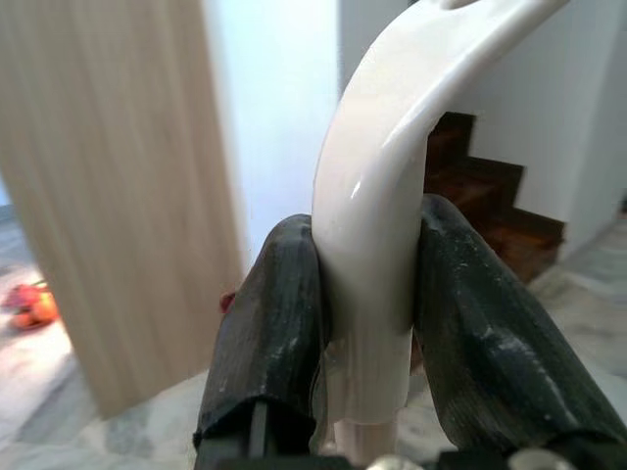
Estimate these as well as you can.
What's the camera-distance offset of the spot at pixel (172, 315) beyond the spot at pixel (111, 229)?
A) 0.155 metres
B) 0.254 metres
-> A) 0.155 metres
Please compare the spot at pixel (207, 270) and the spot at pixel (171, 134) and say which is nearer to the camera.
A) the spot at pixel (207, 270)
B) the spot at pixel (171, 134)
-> B) the spot at pixel (171, 134)
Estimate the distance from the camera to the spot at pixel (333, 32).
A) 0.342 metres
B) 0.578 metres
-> B) 0.578 metres
